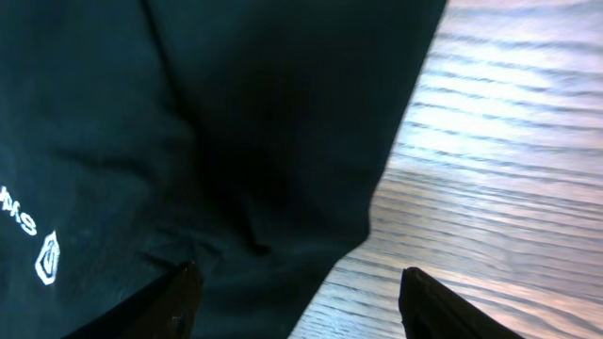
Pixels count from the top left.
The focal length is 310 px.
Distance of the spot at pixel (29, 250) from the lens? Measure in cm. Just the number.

16.7

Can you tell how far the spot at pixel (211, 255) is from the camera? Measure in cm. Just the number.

15.0

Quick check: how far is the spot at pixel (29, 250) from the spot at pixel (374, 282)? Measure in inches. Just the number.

7.3

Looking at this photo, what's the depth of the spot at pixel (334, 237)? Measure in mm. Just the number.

141

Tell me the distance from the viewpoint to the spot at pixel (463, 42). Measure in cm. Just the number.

11.9

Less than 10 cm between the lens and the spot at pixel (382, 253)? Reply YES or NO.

NO

